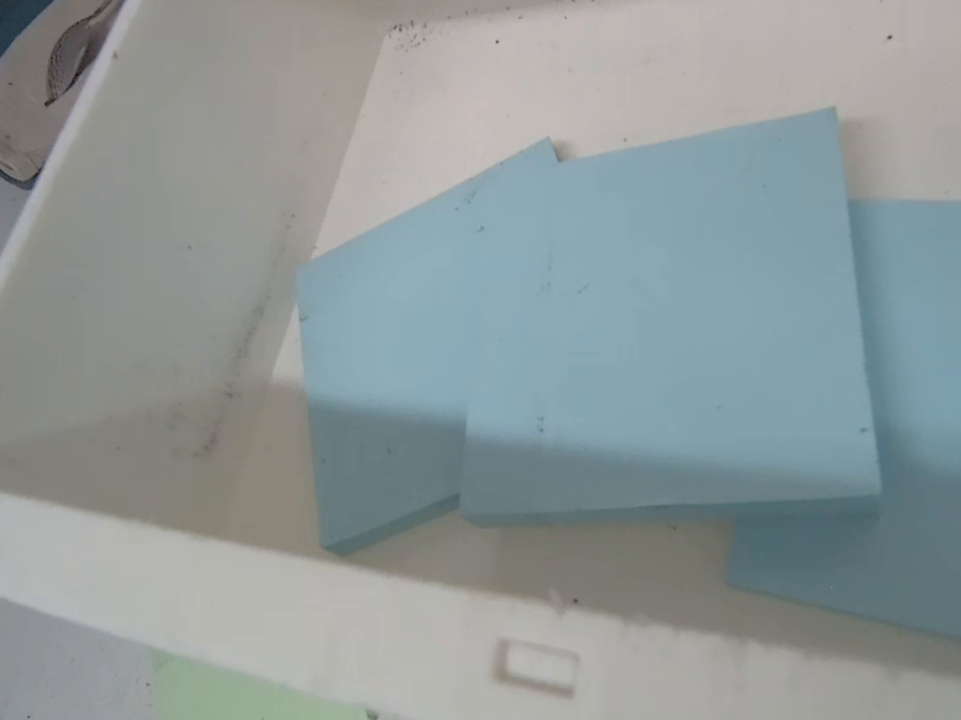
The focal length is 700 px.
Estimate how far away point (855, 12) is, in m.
0.15
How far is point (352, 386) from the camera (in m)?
0.16
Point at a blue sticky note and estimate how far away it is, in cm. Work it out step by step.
Location: (672, 356)
Edges: (481, 323), (858, 310)
Size in pixels = sqrt((858 - 481)^2 + (323 - 310)^2) = 377 px
Real size ≈ 6.9 cm
Distance = focal length * real size / size in pixels = 700 * 6.9 / 377 = 12.8 cm
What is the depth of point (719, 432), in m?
0.12
